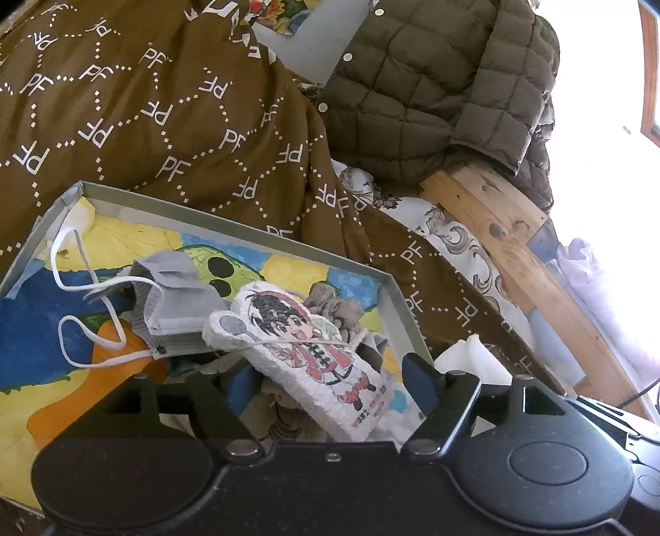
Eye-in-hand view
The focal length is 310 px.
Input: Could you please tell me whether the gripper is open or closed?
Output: It is open.
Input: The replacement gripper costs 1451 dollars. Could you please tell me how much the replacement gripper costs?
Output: The replacement gripper costs 1451 dollars.
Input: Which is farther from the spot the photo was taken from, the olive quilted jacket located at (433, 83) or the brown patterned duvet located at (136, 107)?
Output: the olive quilted jacket
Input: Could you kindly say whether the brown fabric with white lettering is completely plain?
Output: No, it is patterned.
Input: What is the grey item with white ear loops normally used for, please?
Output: Covering the nose and mouth.
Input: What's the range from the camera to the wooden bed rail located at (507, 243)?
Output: ~462 mm
